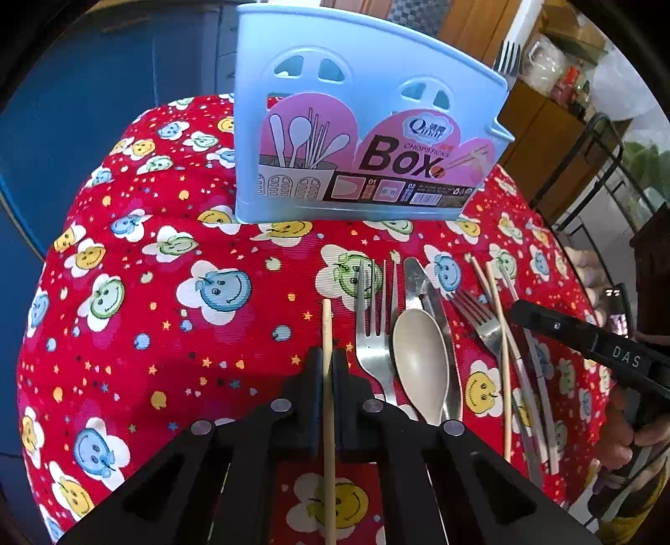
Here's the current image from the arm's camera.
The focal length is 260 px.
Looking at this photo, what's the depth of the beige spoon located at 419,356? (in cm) Somewhere near 12.8 cm.
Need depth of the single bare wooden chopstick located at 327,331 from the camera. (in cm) Around 12.9 cm.
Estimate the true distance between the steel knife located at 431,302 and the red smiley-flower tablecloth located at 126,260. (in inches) Straight line: 7.4 in.
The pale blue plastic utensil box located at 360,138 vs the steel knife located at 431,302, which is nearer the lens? The pale blue plastic utensil box is nearer the lens.
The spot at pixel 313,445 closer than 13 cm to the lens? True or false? True.
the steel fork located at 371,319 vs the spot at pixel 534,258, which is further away It's the spot at pixel 534,258.
